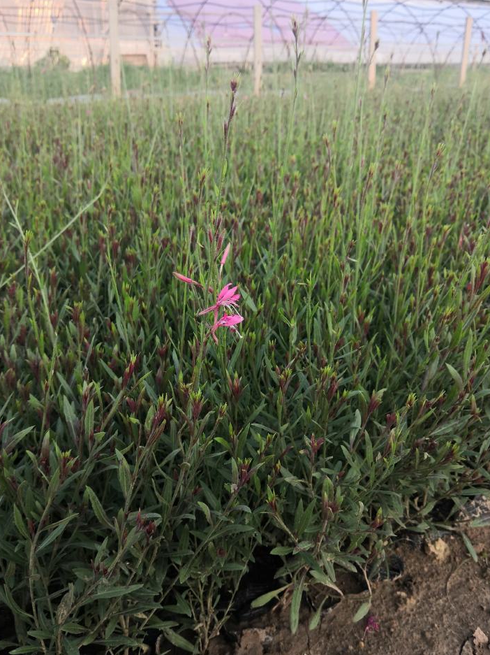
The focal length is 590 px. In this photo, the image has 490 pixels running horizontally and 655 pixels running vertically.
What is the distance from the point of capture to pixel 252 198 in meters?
2.31

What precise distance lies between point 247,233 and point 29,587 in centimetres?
122

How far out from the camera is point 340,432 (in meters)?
1.25

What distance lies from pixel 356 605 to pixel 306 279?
0.80 metres

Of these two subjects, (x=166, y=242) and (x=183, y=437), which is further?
(x=166, y=242)

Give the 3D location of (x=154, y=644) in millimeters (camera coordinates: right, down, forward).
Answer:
(-189, 660, 1251)

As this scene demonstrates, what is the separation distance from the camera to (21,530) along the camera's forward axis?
946mm

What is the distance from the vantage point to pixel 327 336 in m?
1.34

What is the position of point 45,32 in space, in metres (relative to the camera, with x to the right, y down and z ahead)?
(-5.22, -7.69, 15.31)

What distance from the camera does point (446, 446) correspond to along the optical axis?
1128 millimetres

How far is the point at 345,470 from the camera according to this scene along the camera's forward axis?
1249mm

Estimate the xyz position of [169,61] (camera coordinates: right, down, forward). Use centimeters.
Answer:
(-40, -140, 309)

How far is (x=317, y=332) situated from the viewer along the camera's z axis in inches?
52.8

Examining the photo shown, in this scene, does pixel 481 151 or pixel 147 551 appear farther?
pixel 481 151

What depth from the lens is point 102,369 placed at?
1.34 meters

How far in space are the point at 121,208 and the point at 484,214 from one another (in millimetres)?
1418

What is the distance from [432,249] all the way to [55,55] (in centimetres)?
380

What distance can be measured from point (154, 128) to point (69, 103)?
4.61 feet

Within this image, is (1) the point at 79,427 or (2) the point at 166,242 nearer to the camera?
(1) the point at 79,427

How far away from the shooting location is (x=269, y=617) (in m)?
1.31

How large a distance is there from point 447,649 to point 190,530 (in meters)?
0.63

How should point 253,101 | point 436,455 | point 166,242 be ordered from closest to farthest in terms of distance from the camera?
point 436,455 → point 166,242 → point 253,101

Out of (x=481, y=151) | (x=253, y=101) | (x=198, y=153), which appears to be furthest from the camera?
(x=253, y=101)
